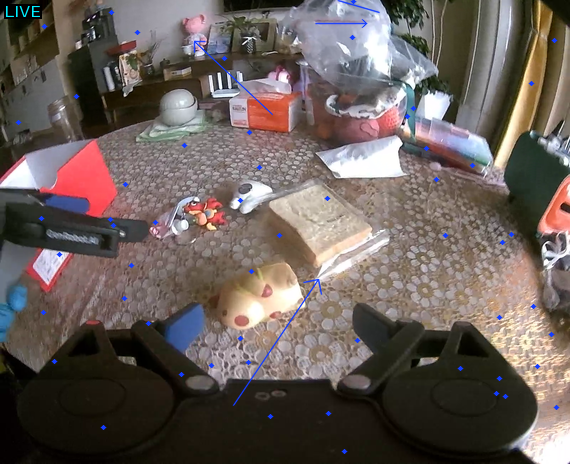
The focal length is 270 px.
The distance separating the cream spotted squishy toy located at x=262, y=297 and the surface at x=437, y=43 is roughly 175 centimeters.
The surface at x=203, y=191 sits 37 centimeters from the camera.
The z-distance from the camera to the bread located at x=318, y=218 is 29 centimeters.
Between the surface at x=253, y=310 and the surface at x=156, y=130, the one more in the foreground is the surface at x=253, y=310.
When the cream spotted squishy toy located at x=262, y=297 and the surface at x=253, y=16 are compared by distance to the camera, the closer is the cream spotted squishy toy located at x=262, y=297.
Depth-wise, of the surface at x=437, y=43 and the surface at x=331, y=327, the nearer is the surface at x=331, y=327.
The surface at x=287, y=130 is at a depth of 48 centimeters.
